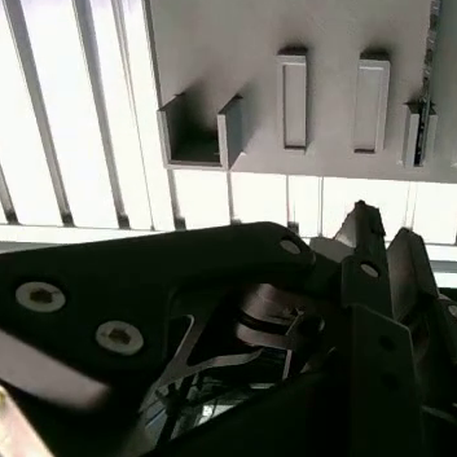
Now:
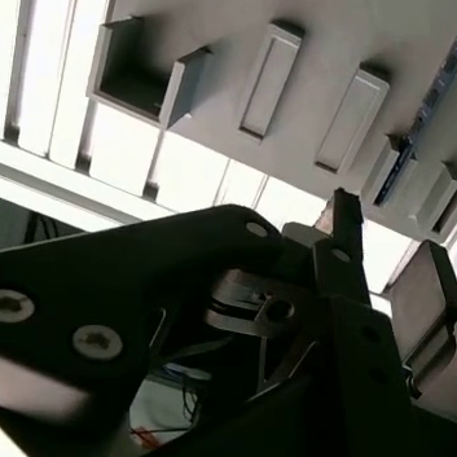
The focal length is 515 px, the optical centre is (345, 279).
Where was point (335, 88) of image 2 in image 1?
[348, 83]
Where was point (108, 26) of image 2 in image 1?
[161, 110]
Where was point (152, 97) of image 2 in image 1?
[212, 150]
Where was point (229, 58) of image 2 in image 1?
[258, 96]
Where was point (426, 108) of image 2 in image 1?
[427, 67]
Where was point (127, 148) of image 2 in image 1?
[207, 197]
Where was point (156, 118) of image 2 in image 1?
[218, 164]
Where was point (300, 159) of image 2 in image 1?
[342, 153]
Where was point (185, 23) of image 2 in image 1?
[216, 83]
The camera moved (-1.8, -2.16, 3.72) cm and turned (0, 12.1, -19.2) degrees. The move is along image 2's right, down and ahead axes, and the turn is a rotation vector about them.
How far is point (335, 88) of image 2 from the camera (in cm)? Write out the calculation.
In image 1: (348, 83)
Lens distortion: small
Without the rotation = (348, 83) rotated by (0, -12.1, 19.2) degrees = (306, 75)
Parallax in x = 306 - 335 = -29 px
Pixels from centre = 306 - 345 = -39 px
Depth = (focal length * move right - pixels from centre * move ahead) / parallax = (515 * (-1.8) - (-39) * 3.72) / (-29) = (-927 - (-145.08)) / (-29) = -781.92 / (-29) = 27.0 cm
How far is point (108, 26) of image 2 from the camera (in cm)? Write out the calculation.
In image 1: (161, 110)
Lens distortion: small
Without the rotation = (161, 110) rotated by (0, -12.1, 19.2) degrees = (104, 20)
Parallax in y = 20 - 26 = -6 px, too small to triangulate
Depth ≈ 21.9 cm
